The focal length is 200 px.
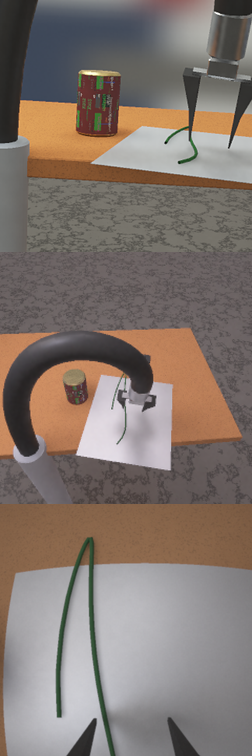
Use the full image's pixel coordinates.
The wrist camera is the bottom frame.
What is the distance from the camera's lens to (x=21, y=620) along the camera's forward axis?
20.0cm

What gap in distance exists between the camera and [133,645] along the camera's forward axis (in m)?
0.18

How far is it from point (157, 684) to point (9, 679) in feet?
0.51

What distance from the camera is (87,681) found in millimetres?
181

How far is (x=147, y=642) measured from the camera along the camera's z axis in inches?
7.13

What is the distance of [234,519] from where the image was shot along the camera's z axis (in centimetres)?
19.4

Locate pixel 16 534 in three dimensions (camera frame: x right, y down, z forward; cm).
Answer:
(-14.6, -12.9, 22.5)

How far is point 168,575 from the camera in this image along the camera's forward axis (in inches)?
7.47

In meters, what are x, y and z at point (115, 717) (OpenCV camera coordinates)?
(-0.009, 0.079, 0.172)

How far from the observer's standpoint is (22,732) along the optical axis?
7.05 inches

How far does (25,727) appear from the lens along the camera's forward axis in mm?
180

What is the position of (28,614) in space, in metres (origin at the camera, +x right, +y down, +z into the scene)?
(-0.103, -0.017, 0.200)

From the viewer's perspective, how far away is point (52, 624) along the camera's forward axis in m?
0.20
